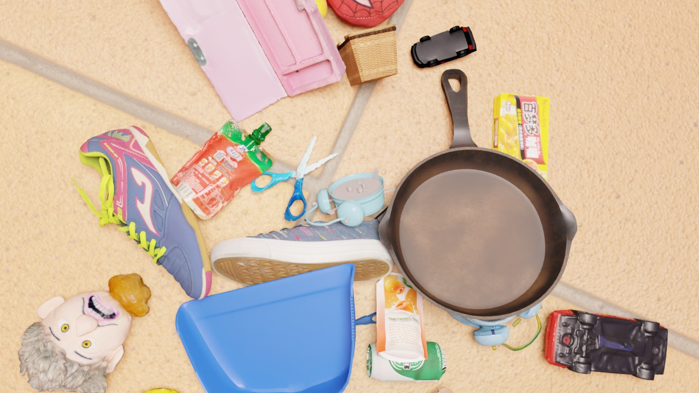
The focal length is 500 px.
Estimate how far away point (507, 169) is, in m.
0.652
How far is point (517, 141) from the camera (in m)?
0.712
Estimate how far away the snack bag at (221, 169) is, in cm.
67.3
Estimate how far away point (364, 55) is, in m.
0.639
